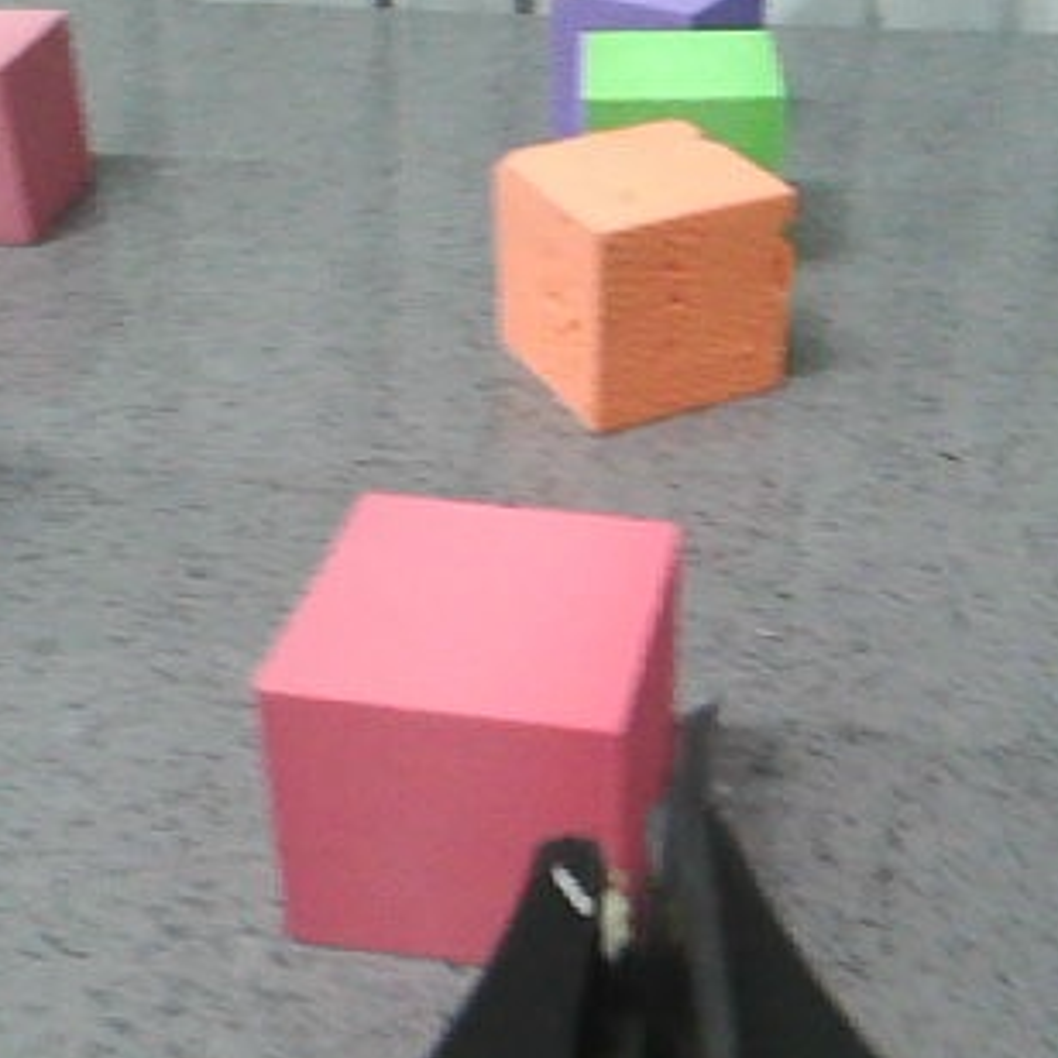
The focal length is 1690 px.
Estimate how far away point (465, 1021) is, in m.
0.088
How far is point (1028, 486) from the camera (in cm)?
43.7
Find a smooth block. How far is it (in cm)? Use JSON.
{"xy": [462, 692], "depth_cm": 27.5}
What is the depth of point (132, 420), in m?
0.469
